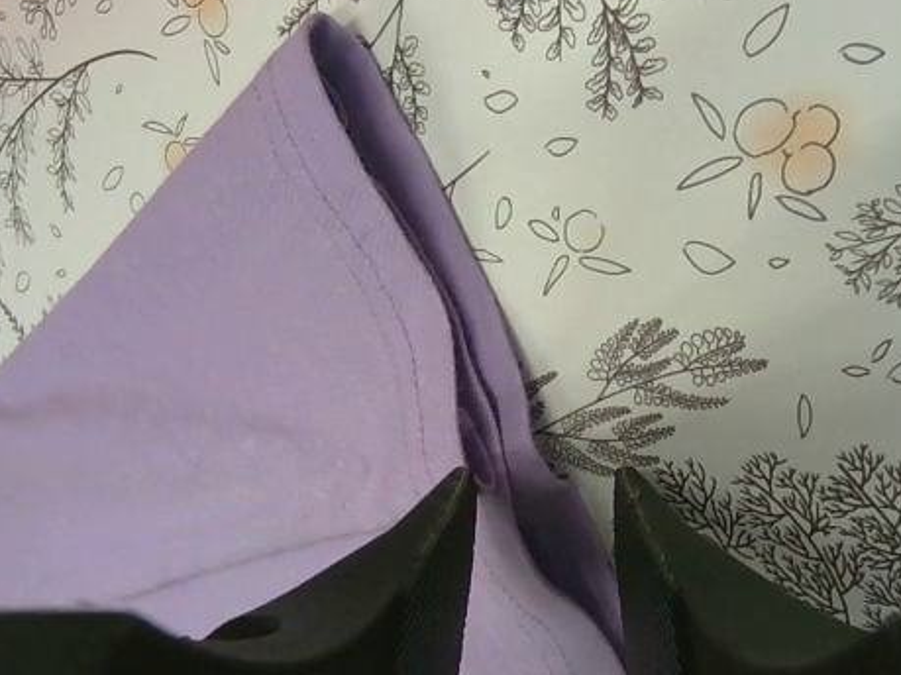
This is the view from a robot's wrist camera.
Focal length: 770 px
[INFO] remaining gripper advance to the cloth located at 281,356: 4 cm.
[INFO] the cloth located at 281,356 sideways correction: Left by 6 cm.
